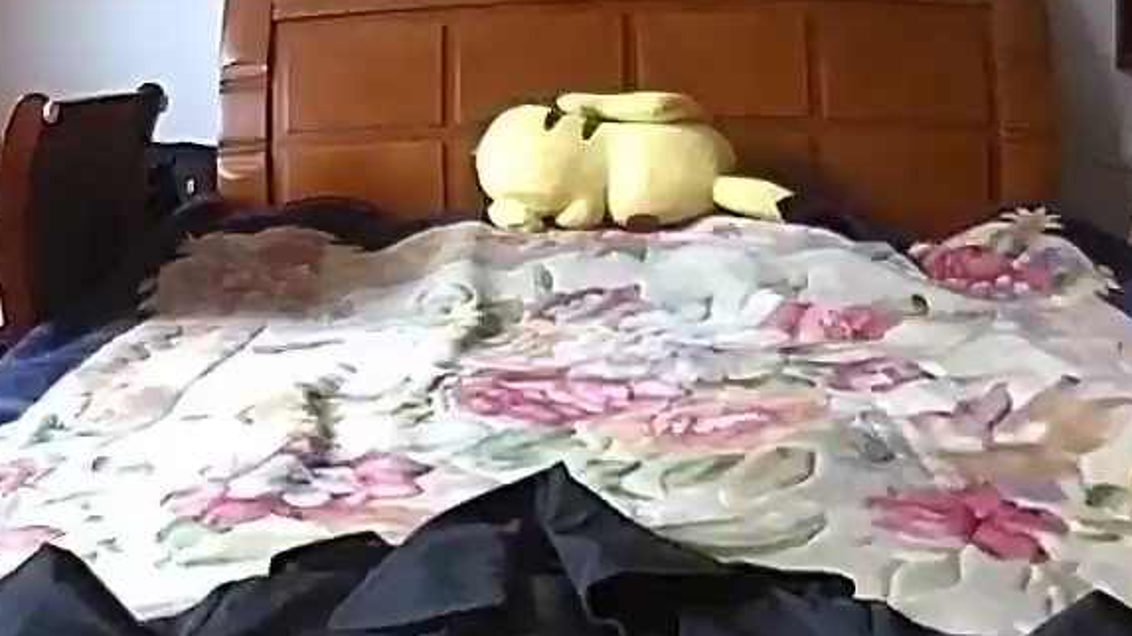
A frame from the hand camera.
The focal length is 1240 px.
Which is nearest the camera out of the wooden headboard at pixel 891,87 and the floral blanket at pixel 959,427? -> The floral blanket
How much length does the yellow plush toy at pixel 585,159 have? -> About 0.37 metres
